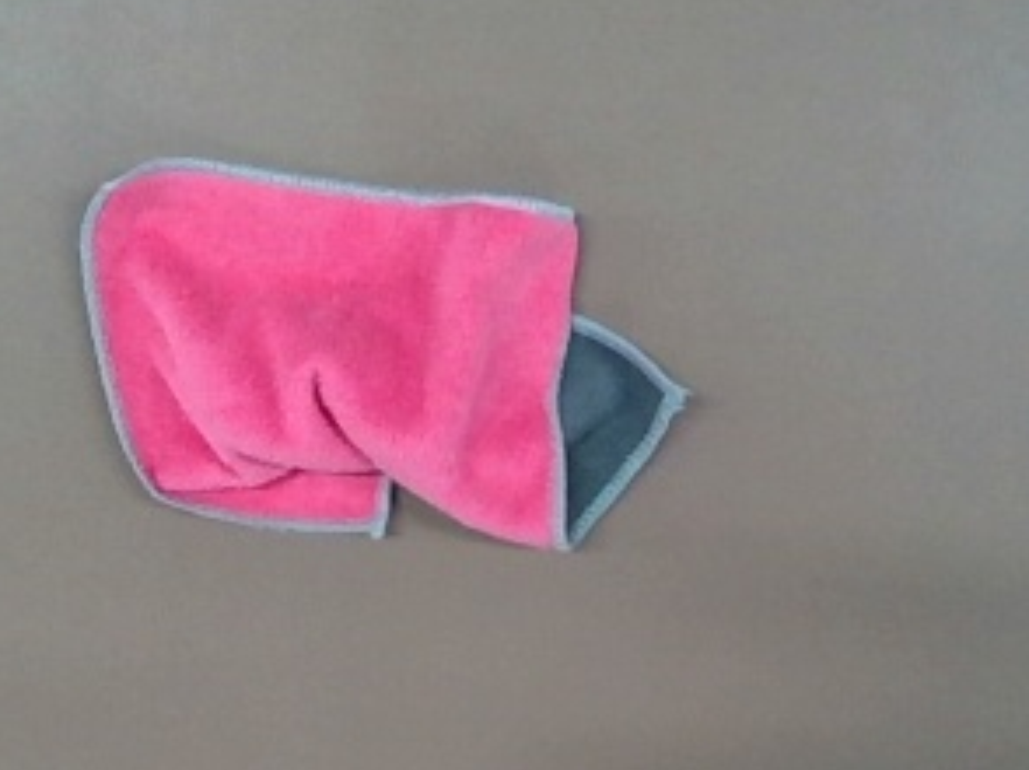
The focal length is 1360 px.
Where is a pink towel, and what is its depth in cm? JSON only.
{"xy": [320, 344], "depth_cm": 54.4}
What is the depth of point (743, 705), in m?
0.595
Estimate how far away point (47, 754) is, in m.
0.606
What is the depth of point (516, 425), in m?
0.553
